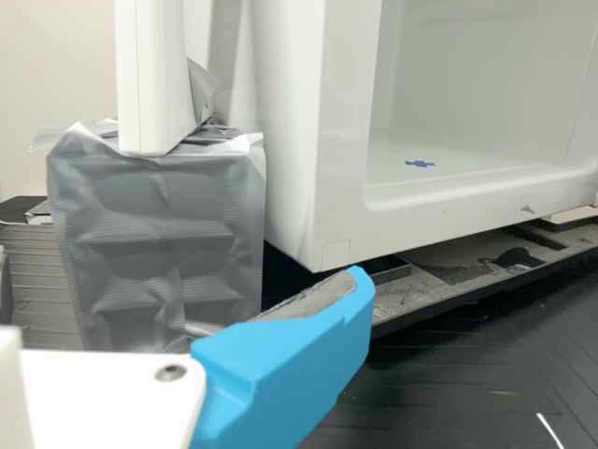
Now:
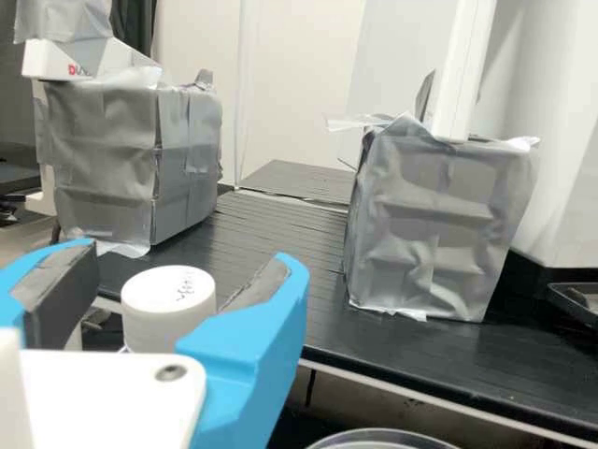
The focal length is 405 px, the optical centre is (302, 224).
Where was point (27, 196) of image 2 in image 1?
out of view
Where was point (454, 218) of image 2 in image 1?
[188, 243]
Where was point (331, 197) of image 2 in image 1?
hidden
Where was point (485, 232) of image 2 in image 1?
[230, 252]
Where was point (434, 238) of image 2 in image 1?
[172, 270]
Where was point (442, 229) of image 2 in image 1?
[179, 258]
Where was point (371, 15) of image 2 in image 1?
out of view
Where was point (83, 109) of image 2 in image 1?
out of view
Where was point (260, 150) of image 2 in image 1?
hidden
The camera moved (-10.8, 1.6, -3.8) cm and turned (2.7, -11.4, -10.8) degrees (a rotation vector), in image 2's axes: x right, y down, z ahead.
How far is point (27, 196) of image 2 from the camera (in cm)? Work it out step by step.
Same point in image 1: out of view, so can't triangulate
Depth by eye ~ 34.5 cm
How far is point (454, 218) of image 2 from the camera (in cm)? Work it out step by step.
Same point in image 1: (188, 243)
Lens distortion: small
Corrected for the turn = (188, 243) rotated by (-2.7, 11.4, 10.8) degrees = (268, 248)
Parallax in x = 268 - 454 = -186 px
Pixels from centre = 268 - 302 = -34 px
Depth = (focal length * move right - pixels from centre * move ahead) / parallax = (405 * (-10.8) - (-34) * (-3.8)) / (-186) = (-4374 - 129.2) / (-186) = -4503.2 / (-186) = 24.2 cm
